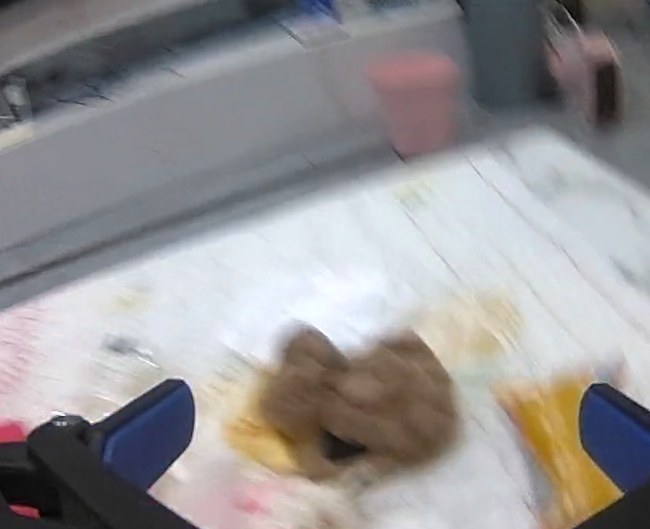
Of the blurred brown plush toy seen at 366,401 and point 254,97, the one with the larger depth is point 254,97.
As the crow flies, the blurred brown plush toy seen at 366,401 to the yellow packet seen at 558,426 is 4.6 in.
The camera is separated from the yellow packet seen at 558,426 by 12.3 in.
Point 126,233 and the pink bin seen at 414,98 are 33.7 in apart.
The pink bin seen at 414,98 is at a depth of 57.2 in.
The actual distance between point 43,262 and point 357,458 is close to 58.5 in.
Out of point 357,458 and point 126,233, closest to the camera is point 357,458.
